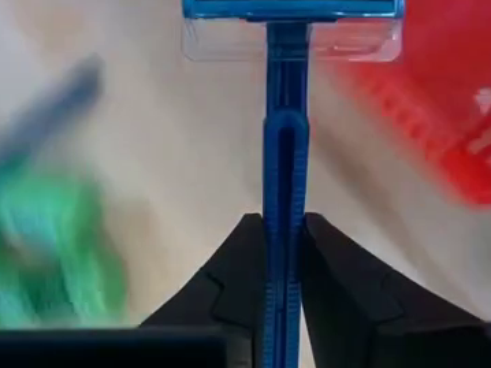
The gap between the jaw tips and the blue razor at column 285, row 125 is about 3 centimeters.
